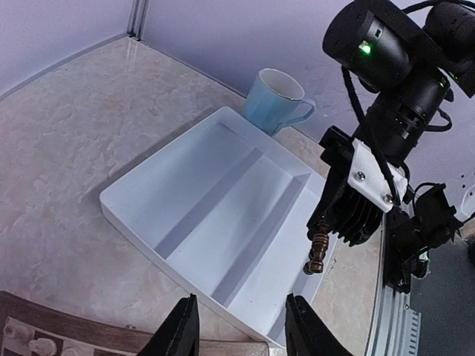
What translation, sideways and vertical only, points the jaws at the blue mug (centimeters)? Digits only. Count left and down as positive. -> [-5.7, -3.2]
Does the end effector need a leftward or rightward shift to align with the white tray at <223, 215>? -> left
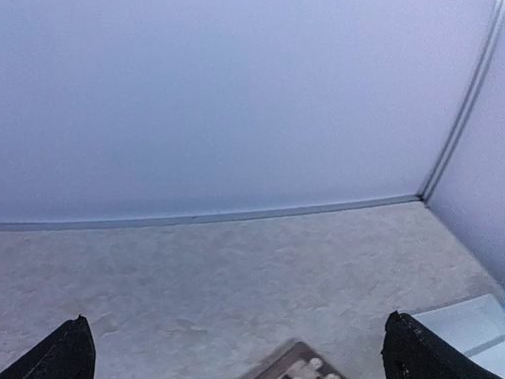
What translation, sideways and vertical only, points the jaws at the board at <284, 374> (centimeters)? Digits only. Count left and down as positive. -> [-6.2, 30.5]
